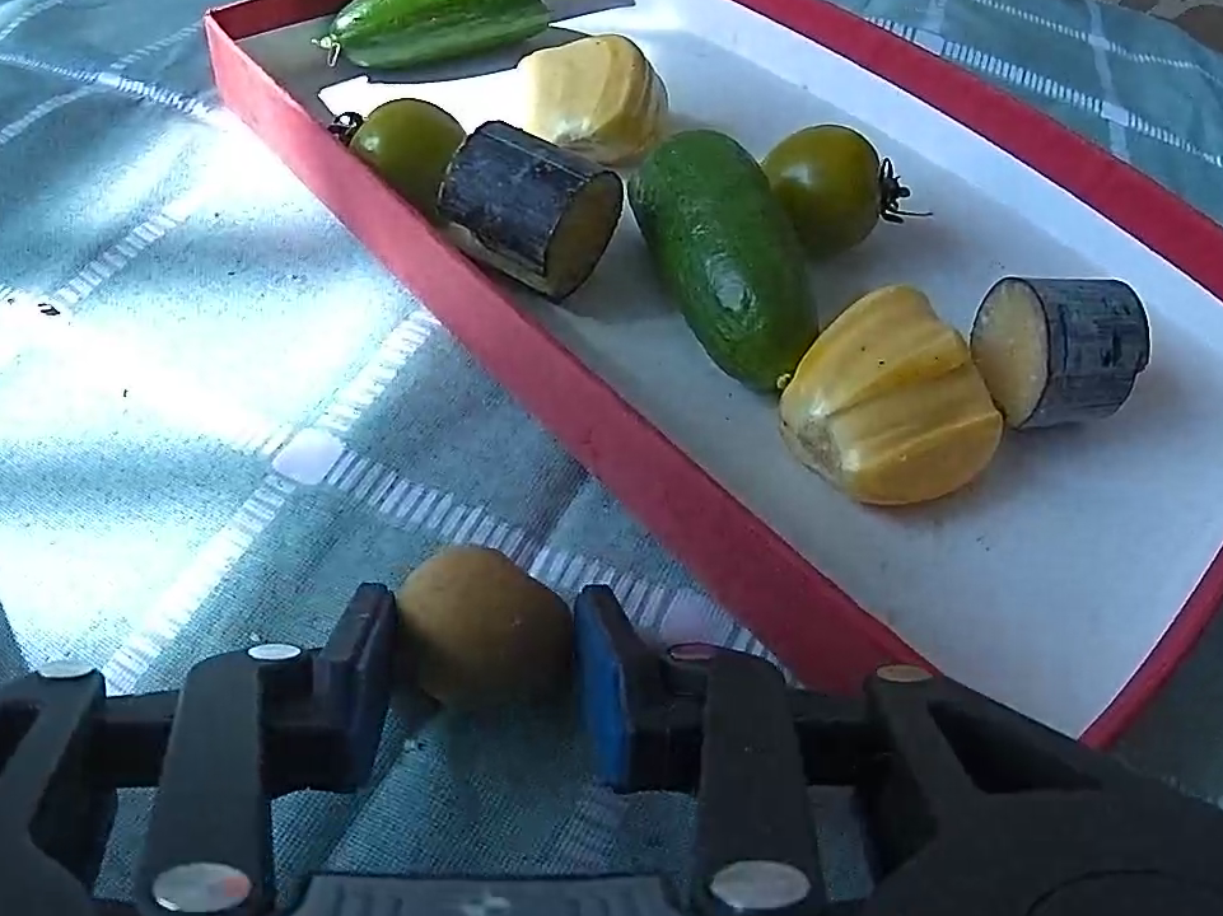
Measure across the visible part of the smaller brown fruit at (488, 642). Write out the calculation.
Actual size ≈ 2.4 cm
Endpoints: (475, 546), (497, 708)
Size in pixels = √((497 − 475)² + (708 − 546)²) = 163 px
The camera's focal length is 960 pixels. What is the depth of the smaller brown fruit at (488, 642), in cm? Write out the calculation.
Distance from the camera = focal length × actual size ÷ size in pixels = 960 × 2.4 ÷ 163 = 14.1 cm
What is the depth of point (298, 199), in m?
0.271
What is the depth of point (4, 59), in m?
0.350
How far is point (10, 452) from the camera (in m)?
0.202
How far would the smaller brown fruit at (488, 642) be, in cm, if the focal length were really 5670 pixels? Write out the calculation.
Distance from the camera = focal length × actual size ÷ size in pixels = 5670 × 2.4 ÷ 163 = 83.5 cm
